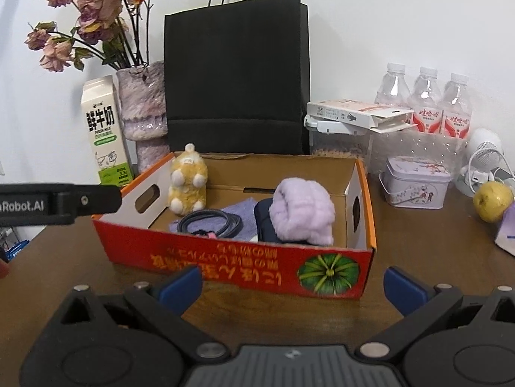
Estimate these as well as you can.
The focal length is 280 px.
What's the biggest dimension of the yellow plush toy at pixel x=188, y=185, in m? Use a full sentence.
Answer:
Measured end to end, the yellow plush toy at pixel x=188, y=185 is approximately 0.103 m.
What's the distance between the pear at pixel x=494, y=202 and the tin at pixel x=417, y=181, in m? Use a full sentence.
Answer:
As the crow flies, the pear at pixel x=494, y=202 to the tin at pixel x=417, y=181 is 0.136 m.
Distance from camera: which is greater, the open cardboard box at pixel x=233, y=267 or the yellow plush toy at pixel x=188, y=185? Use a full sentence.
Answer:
Of the open cardboard box at pixel x=233, y=267 and the yellow plush toy at pixel x=188, y=185, the camera is farther from the yellow plush toy.
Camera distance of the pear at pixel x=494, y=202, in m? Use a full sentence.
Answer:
The pear at pixel x=494, y=202 lies at roughly 0.356 m from the camera.
